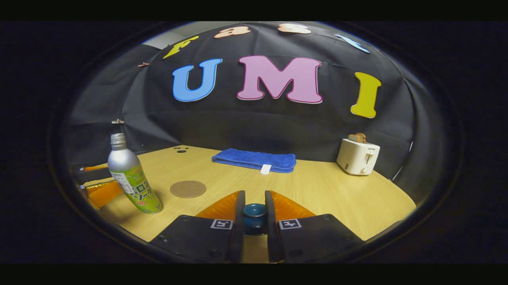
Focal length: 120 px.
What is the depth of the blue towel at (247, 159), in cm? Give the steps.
Actual size: about 34.1 cm
Edge pixels: (212, 156), (295, 164)
Size in the image = sqrt((295 - 212)^2 + (164 - 156)^2) = 83 px
Depth = focal length * actual size / size in the image = 120 * 34.1 / 83 = 49.3 cm
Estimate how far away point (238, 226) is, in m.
0.069
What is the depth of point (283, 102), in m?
0.443
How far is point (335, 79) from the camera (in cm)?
31.2
